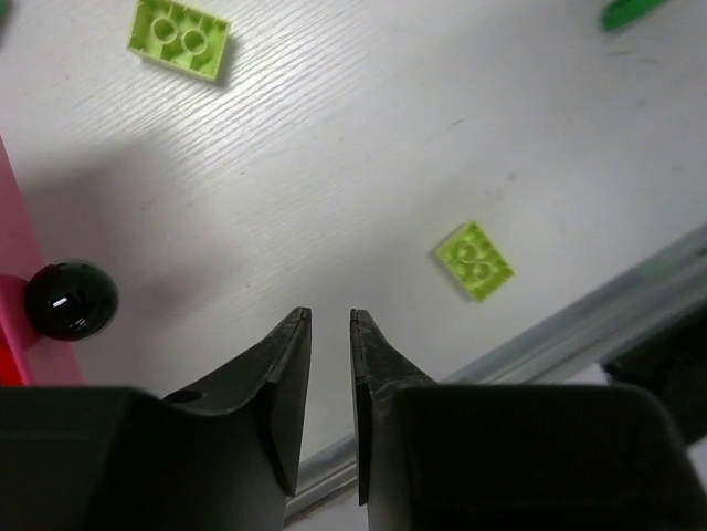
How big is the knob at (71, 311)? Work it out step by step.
Real size ≈ 2.9 cm
Edge pixels: (71, 261), (71, 341)
Apparent size = 341 − 261 = 80 px
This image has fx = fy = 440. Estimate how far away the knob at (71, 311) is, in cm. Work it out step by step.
Distance = focal length × real size / apparent size = 440 × 2.9 / 80 = 15.9 cm
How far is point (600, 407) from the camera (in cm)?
3.3
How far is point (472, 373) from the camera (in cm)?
32.1
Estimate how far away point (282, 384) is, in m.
0.085
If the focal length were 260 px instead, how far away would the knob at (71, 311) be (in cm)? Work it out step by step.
Distance = focal length × real size / apparent size = 260 × 2.9 / 80 = 9.4 cm
